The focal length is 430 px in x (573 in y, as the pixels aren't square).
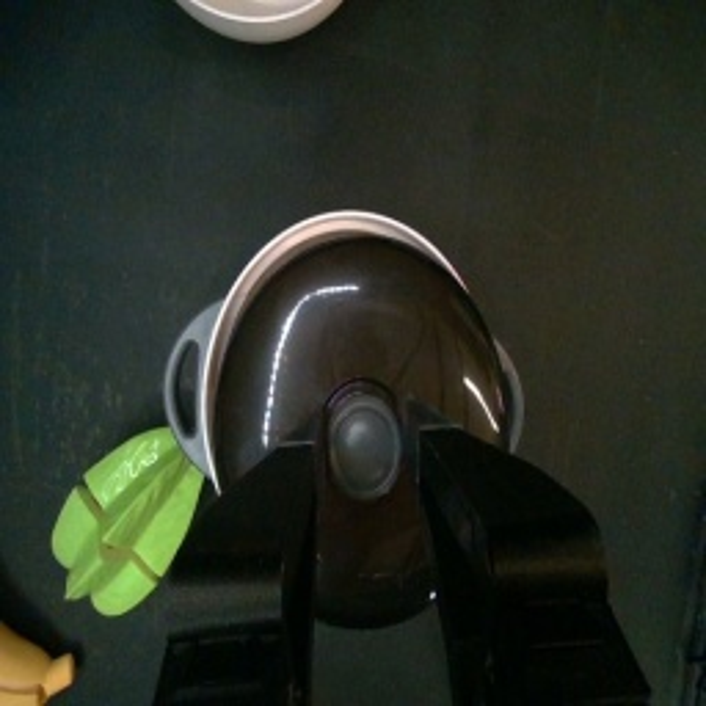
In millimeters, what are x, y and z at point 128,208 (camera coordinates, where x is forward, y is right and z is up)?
(224, -118, 58)

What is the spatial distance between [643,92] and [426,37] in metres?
0.122

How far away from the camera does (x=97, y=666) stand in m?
0.247

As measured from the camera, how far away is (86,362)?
9.06 inches

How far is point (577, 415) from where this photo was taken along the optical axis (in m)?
0.249

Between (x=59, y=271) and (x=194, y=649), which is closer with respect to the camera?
(x=194, y=649)

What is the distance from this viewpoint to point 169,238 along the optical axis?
226mm

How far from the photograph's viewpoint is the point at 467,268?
23.7 cm

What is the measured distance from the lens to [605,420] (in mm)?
251

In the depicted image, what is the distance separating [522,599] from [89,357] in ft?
0.769

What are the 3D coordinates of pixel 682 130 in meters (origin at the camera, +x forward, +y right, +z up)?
(0.236, 0.181, 0.093)

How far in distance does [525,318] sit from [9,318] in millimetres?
278

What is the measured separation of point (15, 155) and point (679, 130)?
353mm

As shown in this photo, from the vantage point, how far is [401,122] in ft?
0.745

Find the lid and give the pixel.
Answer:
(346,332)

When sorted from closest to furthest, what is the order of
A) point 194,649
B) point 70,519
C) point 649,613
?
point 194,649, point 70,519, point 649,613

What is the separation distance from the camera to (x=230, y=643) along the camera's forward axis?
0.070 metres

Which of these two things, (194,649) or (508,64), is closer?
(194,649)
